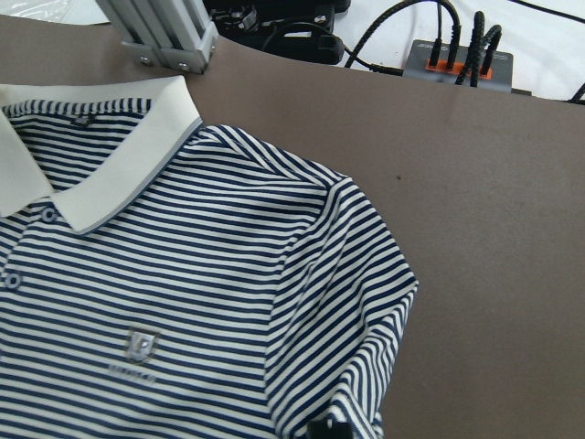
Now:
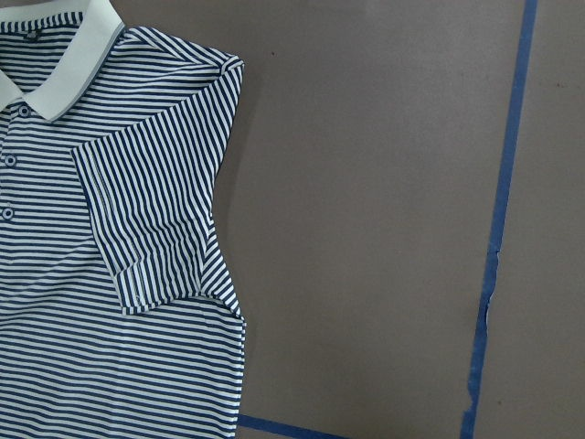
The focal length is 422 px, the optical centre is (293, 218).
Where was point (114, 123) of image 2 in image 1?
[168, 246]
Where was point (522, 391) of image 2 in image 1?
out of view
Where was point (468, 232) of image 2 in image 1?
out of view
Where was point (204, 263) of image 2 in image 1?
out of view
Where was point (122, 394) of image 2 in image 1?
out of view
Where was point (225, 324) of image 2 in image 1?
out of view
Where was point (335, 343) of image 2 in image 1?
out of view
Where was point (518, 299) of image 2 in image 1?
out of view
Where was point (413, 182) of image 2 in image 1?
out of view
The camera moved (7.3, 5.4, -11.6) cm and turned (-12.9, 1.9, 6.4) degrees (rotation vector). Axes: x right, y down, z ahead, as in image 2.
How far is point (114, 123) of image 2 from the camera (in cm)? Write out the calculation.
Same point in image 1: (168, 246)
Lens distortion: small
Without the rotation = (168, 246) rotated by (12.9, -1.9, -6.4) degrees = (150, 165)
Parallax in y = 165 - 123 = 42 px
Pixels from centre = 165 - 218 = -53 px
Depth = (focal length * move down - pixels from centre * move ahead) / parallax = (422 * 5.4 - (-53) * (-11.6)) / 42 = (2278.8 - 614.8) / 42 = 1664 / 42 = 39.6 cm
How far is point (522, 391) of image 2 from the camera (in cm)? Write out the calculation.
Same point in image 1: out of view, so can't triangulate
Depth: about 33.6 cm
